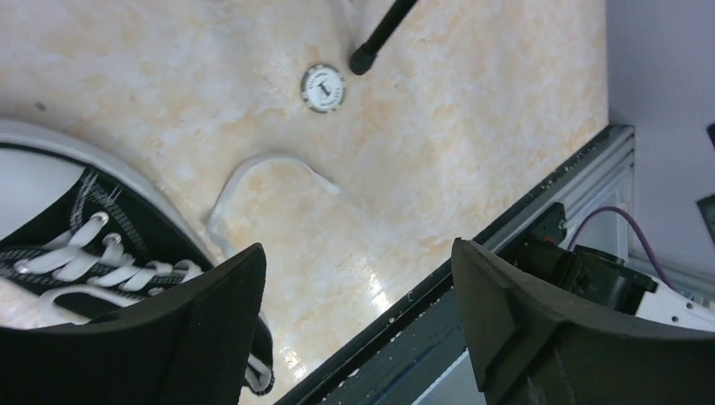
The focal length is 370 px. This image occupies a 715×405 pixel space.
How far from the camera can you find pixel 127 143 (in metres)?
0.243

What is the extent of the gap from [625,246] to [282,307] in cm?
70.5

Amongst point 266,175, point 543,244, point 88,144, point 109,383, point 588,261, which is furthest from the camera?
point 543,244

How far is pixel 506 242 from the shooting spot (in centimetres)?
49.6

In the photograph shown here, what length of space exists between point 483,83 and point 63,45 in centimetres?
36.7

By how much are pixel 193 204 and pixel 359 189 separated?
14.9 cm

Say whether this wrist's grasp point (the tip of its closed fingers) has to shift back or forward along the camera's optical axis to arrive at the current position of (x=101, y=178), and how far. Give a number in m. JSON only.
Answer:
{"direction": "forward", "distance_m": 0.067}

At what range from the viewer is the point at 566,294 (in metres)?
0.094

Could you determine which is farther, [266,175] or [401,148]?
[401,148]

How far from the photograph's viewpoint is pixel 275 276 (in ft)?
1.083

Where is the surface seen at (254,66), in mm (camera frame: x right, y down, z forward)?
(-82, -102, 273)

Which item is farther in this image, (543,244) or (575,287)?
(543,244)

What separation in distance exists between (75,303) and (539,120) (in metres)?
0.509

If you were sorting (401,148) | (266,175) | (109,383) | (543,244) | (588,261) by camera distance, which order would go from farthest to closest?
(543,244) → (588,261) → (401,148) → (266,175) → (109,383)

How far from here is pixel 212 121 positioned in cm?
26.8

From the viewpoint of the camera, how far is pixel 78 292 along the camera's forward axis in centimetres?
21.9

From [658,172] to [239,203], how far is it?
2.261 ft

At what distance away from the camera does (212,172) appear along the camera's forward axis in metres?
0.278

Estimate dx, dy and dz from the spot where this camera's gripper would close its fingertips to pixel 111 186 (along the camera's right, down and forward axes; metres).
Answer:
(-0.153, -0.029, 0.071)

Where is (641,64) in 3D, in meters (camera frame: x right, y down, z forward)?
(0.417, -0.207, 0.541)

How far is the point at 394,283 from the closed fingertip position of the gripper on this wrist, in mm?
276

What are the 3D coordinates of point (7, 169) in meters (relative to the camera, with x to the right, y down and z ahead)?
(-0.185, -0.017, 0.187)

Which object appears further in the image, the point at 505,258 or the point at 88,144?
the point at 505,258

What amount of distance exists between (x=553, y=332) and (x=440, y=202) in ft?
1.130

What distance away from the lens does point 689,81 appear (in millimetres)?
508

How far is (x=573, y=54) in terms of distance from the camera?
0.478m

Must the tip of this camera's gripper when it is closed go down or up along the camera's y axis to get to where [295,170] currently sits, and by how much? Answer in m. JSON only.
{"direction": "up", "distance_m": 0.047}
